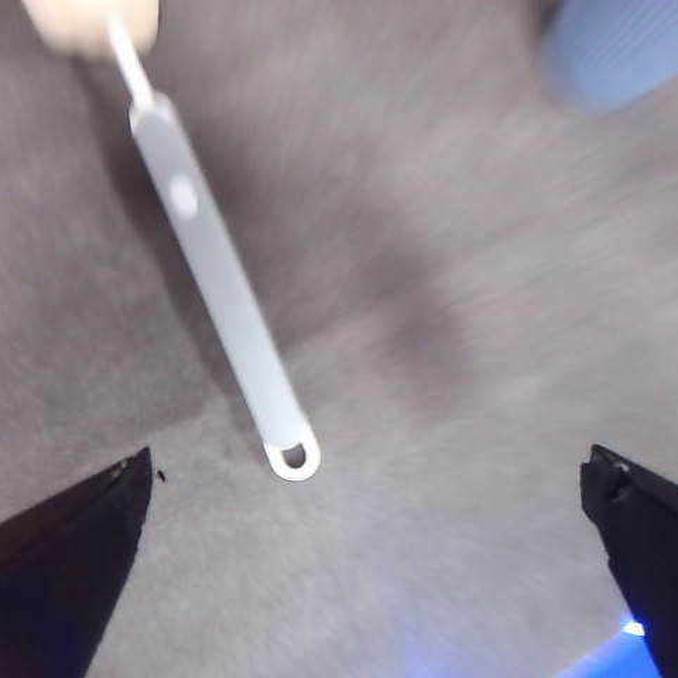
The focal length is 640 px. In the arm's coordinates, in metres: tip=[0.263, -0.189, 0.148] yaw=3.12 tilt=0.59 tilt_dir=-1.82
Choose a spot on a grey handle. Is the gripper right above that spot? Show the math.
Grey handle: pixel (223, 304)
Where the gripper would land: (322, 476)
Offset right in the image ≈ -0.043 m
Offset up in the image ≈ 0.069 m
Image right, in the arm's axes = (cos(yaw), sin(yaw)) = (cos(3.12), sin(3.12)) = (-1.000, 0.022)
Image up, in the arm's axes = (-sin(yaw), cos(yaw)) = (-0.022, -1.000)
Move = offset right × image right + offset up × image up = -0.043 × (-1.000, 0.022) + 0.069 × (-0.022, -1.000) = (0.041, -0.070) m
Goal = tip + move = (0.263, -0.189) + (0.041, -0.070) = (0.304, -0.259) m
Length of the move = √(0.041² + (-0.070)²) = 0.081 m
Lined up (within 0.02 m)? 0.081 ≥ 0.02, so no
